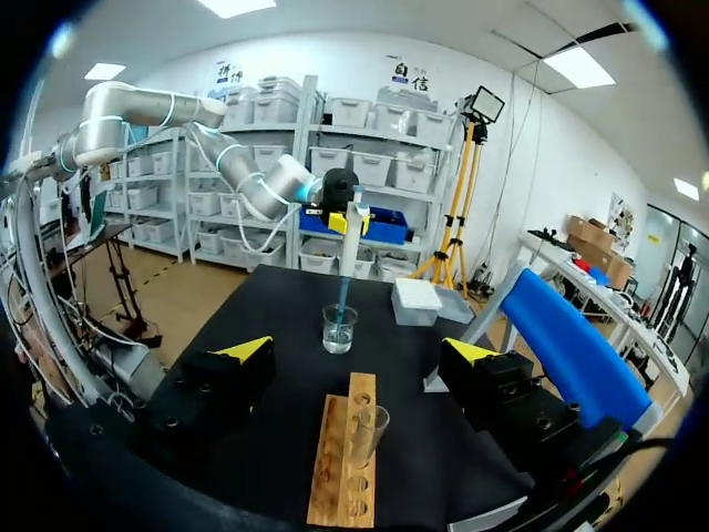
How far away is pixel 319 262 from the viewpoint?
191.9cm

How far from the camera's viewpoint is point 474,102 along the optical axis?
1.147 m

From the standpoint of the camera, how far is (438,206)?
2.177 metres

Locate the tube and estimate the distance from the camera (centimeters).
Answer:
[371,428], 13.1 centimeters

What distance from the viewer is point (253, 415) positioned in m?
0.277

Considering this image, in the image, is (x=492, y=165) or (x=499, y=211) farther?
(x=499, y=211)

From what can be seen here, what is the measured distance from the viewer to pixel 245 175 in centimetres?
51.6

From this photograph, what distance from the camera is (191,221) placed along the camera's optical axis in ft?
6.246

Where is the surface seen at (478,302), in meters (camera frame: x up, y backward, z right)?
(-0.457, -2.240, 1.266)

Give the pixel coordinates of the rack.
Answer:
(340, 471)

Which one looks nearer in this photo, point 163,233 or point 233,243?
point 233,243

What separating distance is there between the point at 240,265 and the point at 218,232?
0.441 metres

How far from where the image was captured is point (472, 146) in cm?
192.0

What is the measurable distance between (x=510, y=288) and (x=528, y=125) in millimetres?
2803

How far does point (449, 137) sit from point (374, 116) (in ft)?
2.016

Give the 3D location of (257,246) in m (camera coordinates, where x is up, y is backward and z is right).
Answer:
(0.114, -1.985, -0.925)

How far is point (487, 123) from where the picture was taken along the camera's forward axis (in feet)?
4.449

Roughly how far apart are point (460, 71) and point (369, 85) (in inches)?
39.21

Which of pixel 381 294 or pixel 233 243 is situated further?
pixel 233 243
